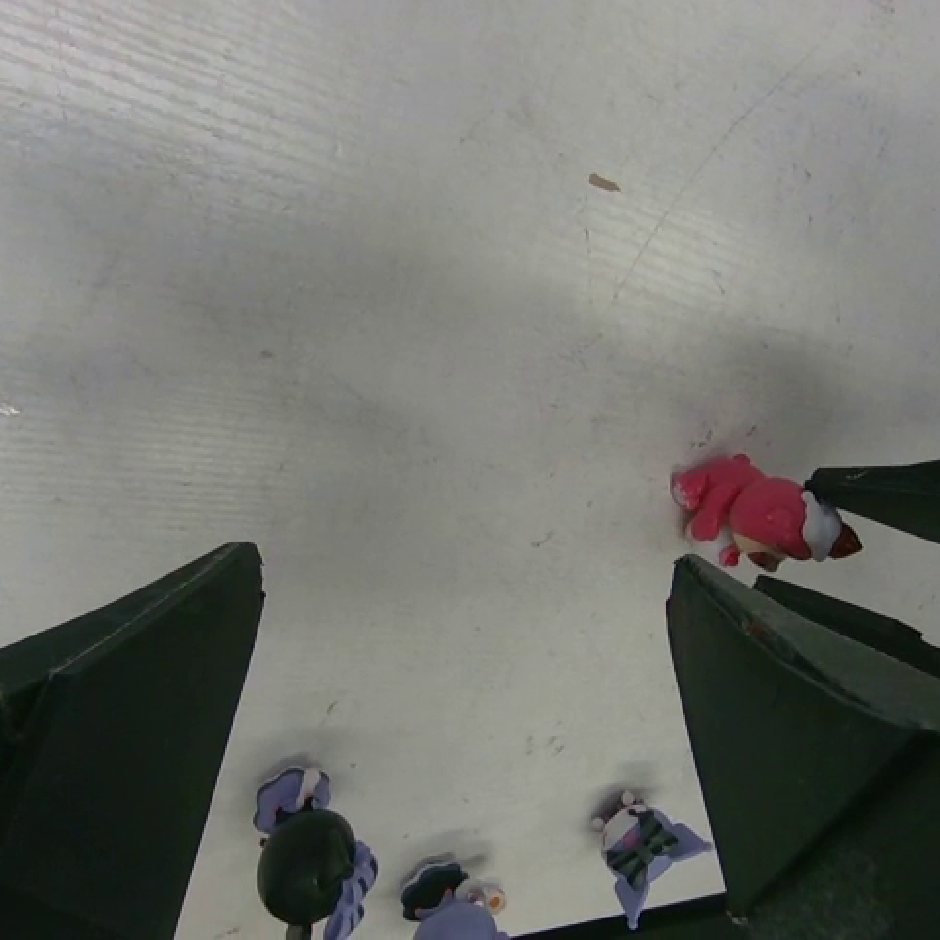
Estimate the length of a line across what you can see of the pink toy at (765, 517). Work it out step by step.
Physical span ≈ 3.9 cm
Edge pixels: (757, 468), (775, 569)
Apparent span = √((775 - 757)² + (569 - 468)²) = 103 px
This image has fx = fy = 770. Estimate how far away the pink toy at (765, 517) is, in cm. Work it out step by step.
Distance = focal length × physical span / apparent span = 770 × 3.9 / 103 = 29.2 cm
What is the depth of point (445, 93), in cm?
22.5
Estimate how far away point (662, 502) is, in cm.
31.8
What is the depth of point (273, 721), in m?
0.28
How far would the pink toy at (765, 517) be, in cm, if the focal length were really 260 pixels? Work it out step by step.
Distance = focal length × physical span / apparent span = 260 × 3.9 / 103 = 9.8 cm
